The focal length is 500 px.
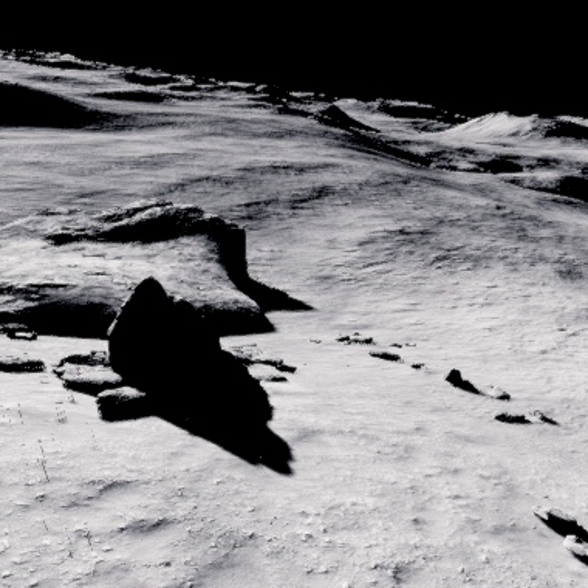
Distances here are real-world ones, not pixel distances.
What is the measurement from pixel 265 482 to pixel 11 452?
3830 mm

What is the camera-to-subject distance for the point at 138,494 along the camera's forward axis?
7.60 metres

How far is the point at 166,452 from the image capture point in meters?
8.99

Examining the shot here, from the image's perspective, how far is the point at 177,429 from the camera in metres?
10.1

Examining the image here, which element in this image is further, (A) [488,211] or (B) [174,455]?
(A) [488,211]

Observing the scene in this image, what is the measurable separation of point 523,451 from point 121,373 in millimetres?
9951

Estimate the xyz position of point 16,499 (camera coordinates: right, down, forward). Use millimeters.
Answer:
(-3467, 2539, 7113)

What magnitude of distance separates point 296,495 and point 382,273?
122ft

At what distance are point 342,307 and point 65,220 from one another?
77.7 ft

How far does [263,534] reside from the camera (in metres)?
7.11

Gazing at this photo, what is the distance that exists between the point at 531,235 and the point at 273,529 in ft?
202

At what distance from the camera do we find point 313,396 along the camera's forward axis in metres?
14.2

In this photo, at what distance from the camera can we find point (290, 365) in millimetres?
17525

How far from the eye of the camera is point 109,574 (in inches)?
235

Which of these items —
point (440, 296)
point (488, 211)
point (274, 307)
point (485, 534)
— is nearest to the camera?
point (485, 534)

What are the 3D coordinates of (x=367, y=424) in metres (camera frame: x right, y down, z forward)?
(1.79, 3.02, 11.99)

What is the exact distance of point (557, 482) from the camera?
10.4m

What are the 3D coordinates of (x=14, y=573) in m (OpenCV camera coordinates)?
(-2.81, 2.80, 5.83)

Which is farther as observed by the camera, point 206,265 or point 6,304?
point 206,265

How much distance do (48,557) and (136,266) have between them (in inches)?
1044

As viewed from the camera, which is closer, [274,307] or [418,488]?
[418,488]

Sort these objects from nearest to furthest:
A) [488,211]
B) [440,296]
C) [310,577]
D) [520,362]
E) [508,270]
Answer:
[310,577], [520,362], [440,296], [508,270], [488,211]

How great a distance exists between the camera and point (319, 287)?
39.9 meters
